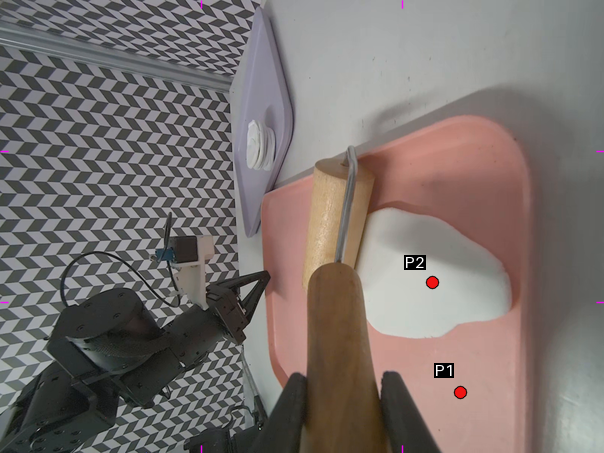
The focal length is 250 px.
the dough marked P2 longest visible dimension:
0.099 metres
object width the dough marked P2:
0.066 metres
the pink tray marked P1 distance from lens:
0.139 metres
